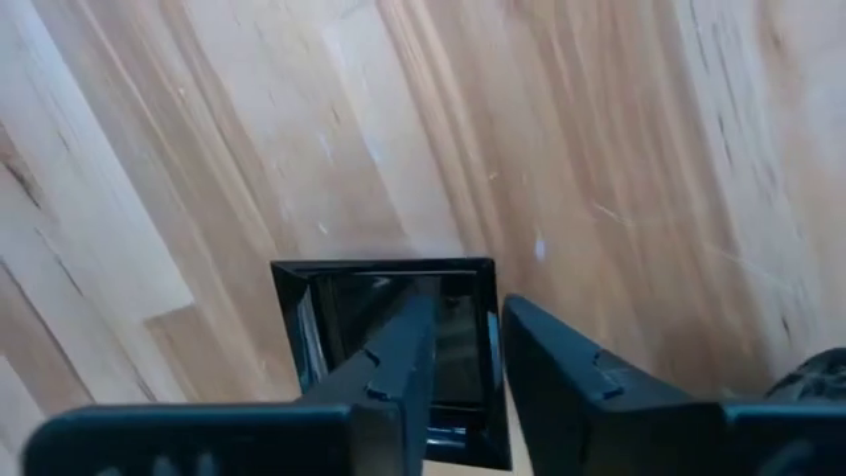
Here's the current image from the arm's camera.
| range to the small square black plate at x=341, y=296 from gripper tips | 4.1 cm. |
